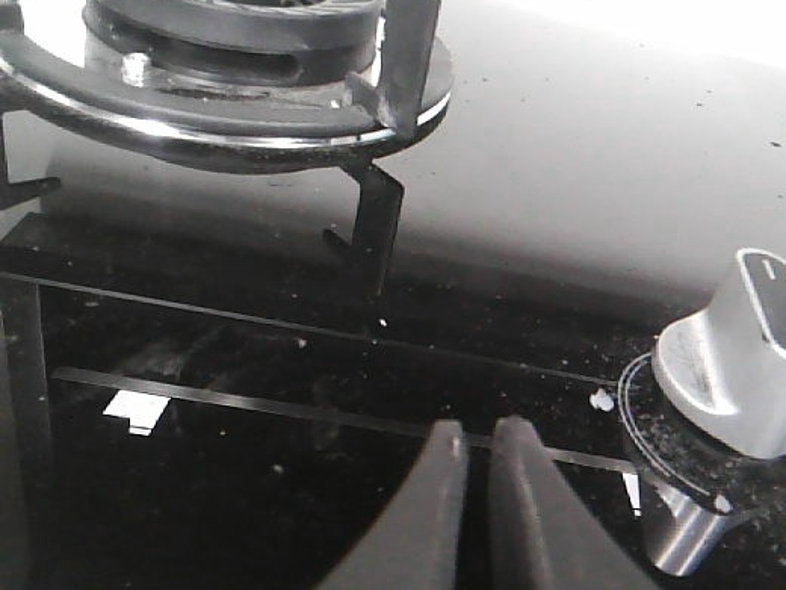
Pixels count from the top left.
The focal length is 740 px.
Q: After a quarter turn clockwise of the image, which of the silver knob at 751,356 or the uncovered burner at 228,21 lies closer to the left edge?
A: the silver knob
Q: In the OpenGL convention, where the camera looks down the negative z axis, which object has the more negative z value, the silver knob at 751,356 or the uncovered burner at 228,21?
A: the uncovered burner
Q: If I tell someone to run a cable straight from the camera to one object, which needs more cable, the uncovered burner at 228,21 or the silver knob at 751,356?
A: the uncovered burner
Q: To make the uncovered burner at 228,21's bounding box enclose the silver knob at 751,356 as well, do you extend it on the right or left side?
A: right
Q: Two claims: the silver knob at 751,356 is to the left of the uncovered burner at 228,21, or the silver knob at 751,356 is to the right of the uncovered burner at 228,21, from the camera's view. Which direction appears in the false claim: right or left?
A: left
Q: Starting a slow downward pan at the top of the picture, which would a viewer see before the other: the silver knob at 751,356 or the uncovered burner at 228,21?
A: the uncovered burner
